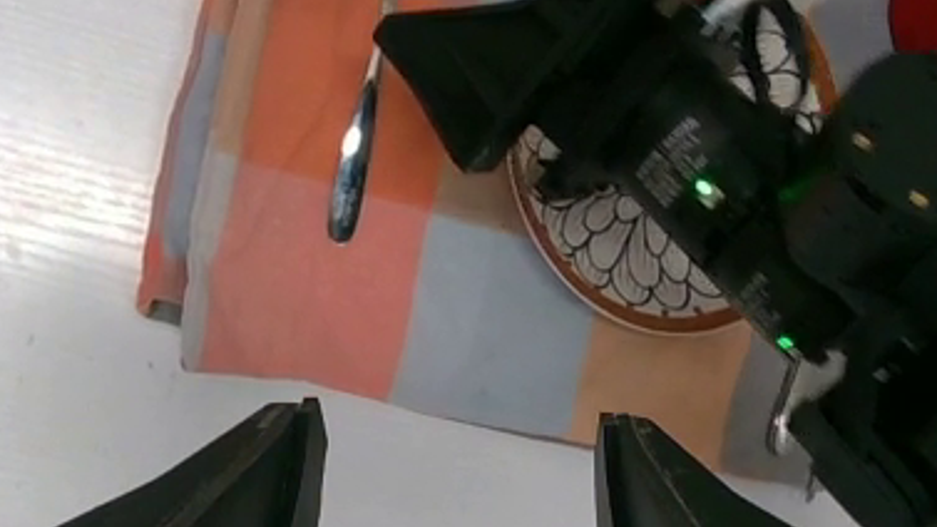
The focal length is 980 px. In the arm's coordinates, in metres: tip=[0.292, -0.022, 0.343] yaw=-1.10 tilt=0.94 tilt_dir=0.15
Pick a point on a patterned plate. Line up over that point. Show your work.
Patterned plate: at (605, 249)
Spot straight below the gripper: (204, 348)
Offset right in the picture ~ 0.208 m
Offset up in the picture ~ 0.050 m
Picture right, in the arm's axes = (cos(yaw), sin(yaw)) = (cos(-1.10), sin(-1.10)) = (0.454, -0.891)
Picture up, in the arm's axes = (-sin(yaw), cos(yaw)) = (0.891, 0.454)
Move = offset right * picture right + offset up * picture up = 0.208 * (0.454, -0.891) + 0.050 * (0.891, 0.454) = (0.139, -0.163) m
Target = tip + move = (0.292, -0.022) + (0.139, -0.163) = (0.431, -0.185) m
Distance to move = sqrt(0.139**2 + (-0.163)**2) = 0.214 m
Lined up before moving (within 0.02 m)? 0.214 >= 0.02, so no
